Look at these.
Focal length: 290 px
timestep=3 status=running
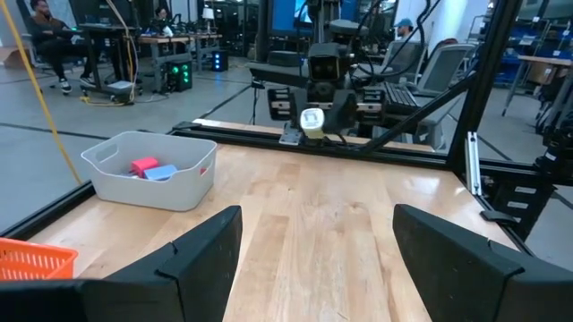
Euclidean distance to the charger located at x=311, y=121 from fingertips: 29 cm
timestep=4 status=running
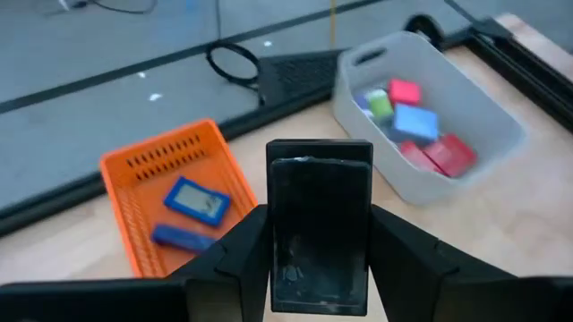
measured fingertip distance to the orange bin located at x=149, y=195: 26 cm
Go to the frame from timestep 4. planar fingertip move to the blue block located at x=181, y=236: left 11 cm, down 10 cm
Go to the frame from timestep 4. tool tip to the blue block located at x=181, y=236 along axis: 14 cm
